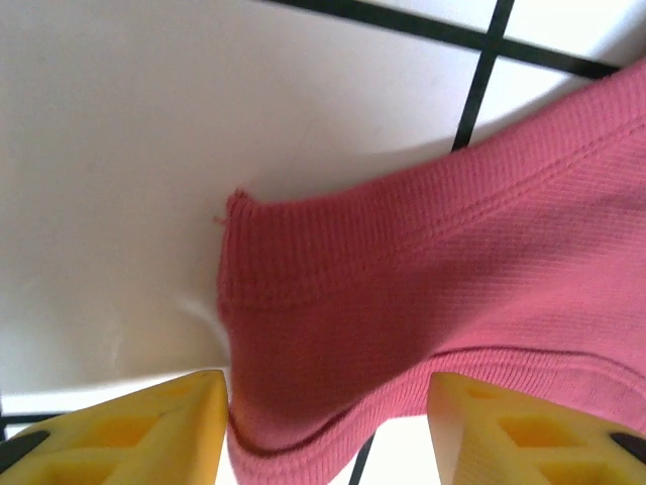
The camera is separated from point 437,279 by 9.9 cm.
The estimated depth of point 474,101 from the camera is 8.7 cm.
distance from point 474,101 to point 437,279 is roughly 4.2 cm
